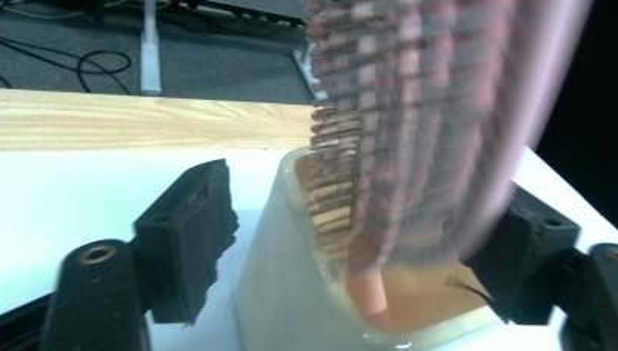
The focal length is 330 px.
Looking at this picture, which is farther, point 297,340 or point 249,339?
point 249,339

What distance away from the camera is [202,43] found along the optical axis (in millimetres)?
1614

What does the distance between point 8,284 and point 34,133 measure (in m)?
0.138

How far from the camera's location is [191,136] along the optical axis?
302mm

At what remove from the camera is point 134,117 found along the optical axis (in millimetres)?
298

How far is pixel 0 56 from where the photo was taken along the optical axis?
1.154 meters

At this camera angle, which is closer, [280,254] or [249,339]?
[280,254]

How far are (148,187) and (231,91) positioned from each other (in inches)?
49.99

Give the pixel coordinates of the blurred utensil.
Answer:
(420,127)

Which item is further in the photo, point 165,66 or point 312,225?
point 165,66

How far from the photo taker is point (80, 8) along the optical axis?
4.306 ft

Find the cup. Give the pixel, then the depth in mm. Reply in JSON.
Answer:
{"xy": [289, 294], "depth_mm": 117}

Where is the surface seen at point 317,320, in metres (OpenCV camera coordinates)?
(0.003, 0.044, 0.102)

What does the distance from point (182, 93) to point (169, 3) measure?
68.9 cm

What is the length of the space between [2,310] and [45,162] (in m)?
0.099

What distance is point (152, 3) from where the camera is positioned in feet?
4.307

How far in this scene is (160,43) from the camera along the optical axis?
149.9 cm

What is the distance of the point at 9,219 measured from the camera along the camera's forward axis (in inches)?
7.35

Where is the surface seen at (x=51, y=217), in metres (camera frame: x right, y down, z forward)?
(-0.152, 0.025, 0.195)
